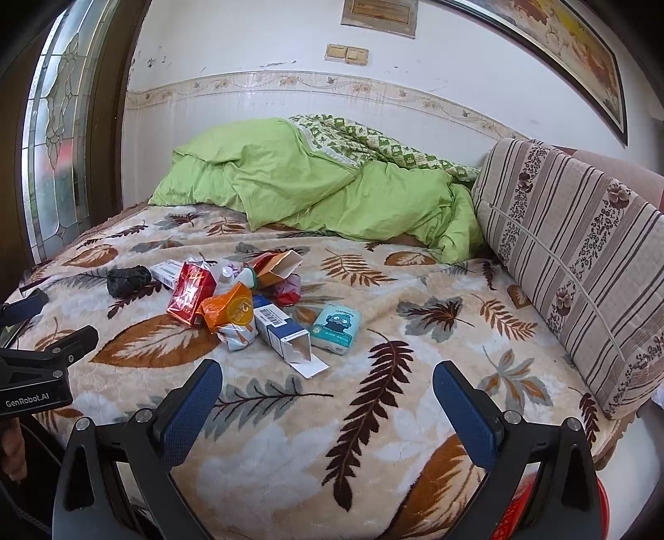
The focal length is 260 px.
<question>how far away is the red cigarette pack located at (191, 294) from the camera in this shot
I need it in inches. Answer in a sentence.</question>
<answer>The camera depth at the red cigarette pack located at (191, 294) is 11.6 in.</answer>
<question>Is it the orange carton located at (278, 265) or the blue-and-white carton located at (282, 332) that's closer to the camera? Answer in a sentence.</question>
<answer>Between the blue-and-white carton located at (282, 332) and the orange carton located at (278, 265), the nearer to the camera turns out to be the blue-and-white carton.</answer>
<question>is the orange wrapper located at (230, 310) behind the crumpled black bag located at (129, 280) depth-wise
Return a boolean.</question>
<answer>False</answer>
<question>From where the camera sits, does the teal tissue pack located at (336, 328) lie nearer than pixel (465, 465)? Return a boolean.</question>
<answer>False</answer>
